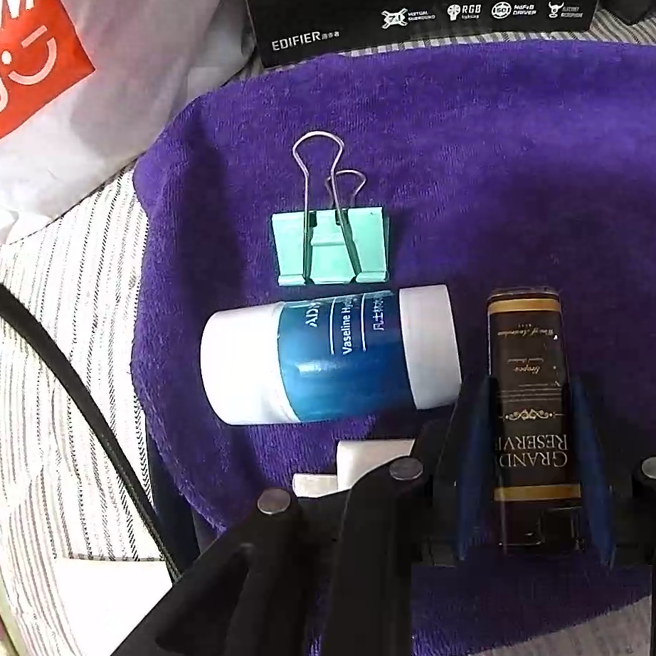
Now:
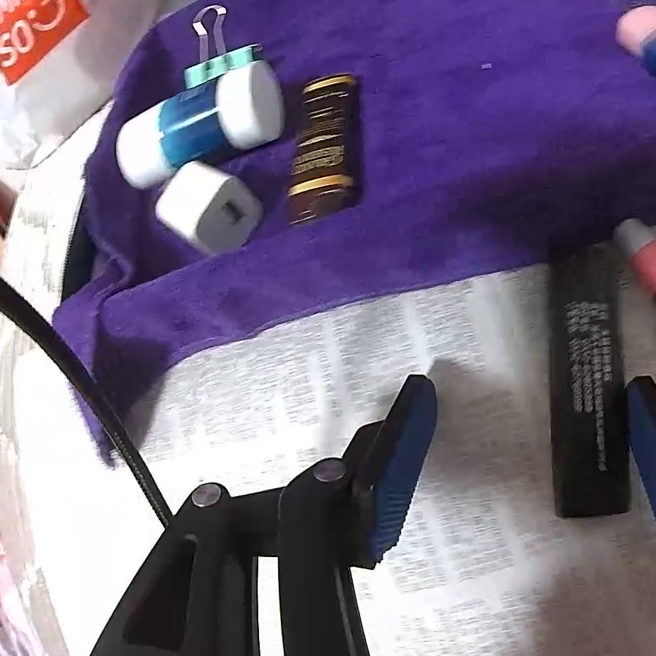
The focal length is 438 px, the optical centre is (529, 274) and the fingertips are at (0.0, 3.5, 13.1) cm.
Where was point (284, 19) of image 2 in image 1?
[405, 141]
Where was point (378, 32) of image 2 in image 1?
[540, 197]
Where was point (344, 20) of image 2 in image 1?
[489, 164]
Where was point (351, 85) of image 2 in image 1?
[555, 316]
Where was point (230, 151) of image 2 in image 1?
[407, 412]
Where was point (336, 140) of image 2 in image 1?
[555, 423]
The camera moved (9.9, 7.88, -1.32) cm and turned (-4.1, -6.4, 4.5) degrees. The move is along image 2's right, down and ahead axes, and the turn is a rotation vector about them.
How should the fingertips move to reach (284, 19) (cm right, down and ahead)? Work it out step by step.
Same point in image 1: (405, 141)
Lens distortion: too large to triangulate
Estimated depth ≈ 19.1 cm
Right of the camera ≈ -14.1 cm
Down from the camera ≈ -14.7 cm
From the fingertips = (right, down, depth) − fingertips = (-14.1, -14.7, 19.1) − (0.0, 3.5, 13.1) = (-14.1, -18.2, 6.0) cm
Between the fingers? no
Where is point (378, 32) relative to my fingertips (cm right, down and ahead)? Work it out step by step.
Same point in image 1: (540, 197)
Lens distortion: too large to triangulate
Estimated depth ≈ 18.6 cm
Right of the camera ≈ -7.5 cm
Down from the camera ≈ -12.2 cm
From the fingertips = (right, down, depth) − fingertips = (-7.5, -12.2, 18.6) − (0.0, 3.5, 13.1) = (-7.5, -15.7, 5.5) cm
Between the fingers? no
